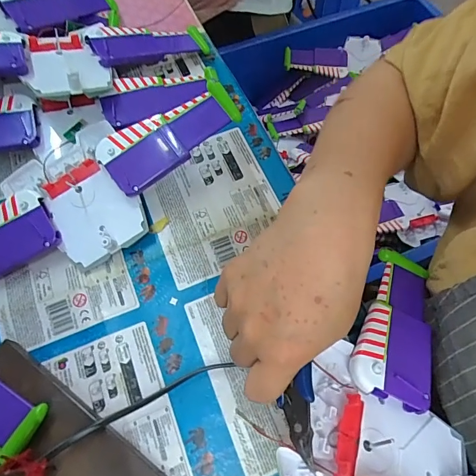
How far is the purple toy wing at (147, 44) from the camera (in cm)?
39.5
